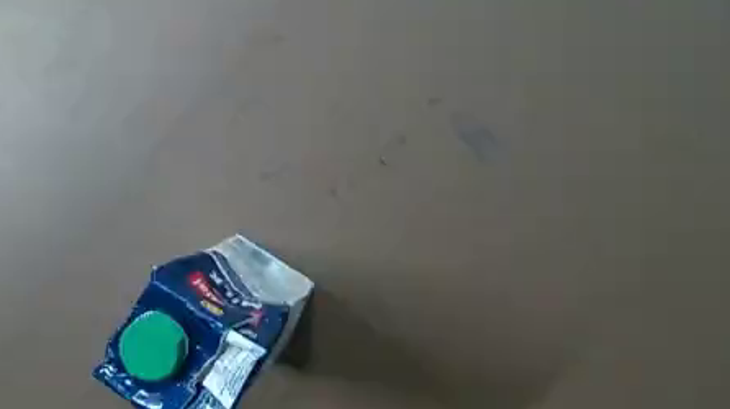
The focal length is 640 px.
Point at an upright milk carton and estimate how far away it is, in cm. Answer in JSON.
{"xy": [190, 352], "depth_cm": 31.2}
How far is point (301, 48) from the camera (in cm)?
46.7
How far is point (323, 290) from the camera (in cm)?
48.6
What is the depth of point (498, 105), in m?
0.453
